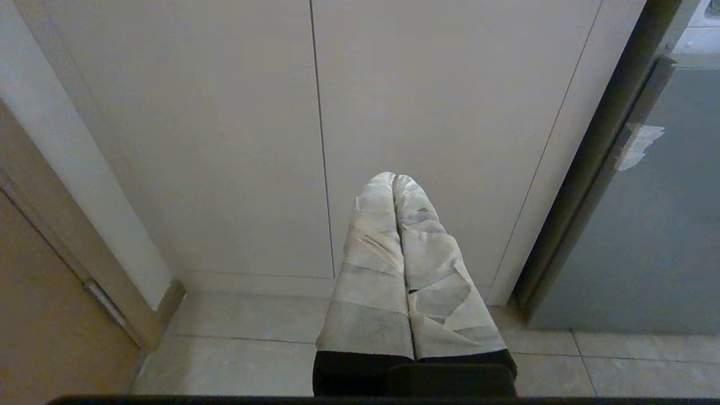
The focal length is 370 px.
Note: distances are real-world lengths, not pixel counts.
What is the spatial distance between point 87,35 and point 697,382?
1713mm

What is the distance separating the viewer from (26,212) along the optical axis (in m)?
0.73

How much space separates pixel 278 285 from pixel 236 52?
783mm

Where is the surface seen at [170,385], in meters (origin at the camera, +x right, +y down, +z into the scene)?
(-0.564, 0.534, 1.062)

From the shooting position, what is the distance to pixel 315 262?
1151 millimetres

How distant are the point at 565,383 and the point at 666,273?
15.71 inches

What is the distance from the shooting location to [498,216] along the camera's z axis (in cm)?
97.1

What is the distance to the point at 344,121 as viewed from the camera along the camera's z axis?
31.79 inches

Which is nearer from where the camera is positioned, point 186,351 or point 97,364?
point 97,364

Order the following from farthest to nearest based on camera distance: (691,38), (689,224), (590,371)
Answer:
(590,371)
(689,224)
(691,38)

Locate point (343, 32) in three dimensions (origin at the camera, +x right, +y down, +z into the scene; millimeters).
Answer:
(-33, -321, 680)

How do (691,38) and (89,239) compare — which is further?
(89,239)

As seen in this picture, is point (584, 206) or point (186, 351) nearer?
point (584, 206)

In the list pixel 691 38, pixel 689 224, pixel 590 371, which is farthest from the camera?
pixel 590 371

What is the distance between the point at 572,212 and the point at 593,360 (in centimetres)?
49.8

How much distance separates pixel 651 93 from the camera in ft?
2.14

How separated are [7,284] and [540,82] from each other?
1123mm

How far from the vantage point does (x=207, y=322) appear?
1207 millimetres

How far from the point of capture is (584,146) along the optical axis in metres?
0.83

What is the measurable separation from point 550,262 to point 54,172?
48.45 inches

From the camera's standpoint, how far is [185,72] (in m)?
0.75

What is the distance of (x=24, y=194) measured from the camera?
2.357 ft

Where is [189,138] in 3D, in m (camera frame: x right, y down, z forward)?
(-0.407, -0.156, 0.862)
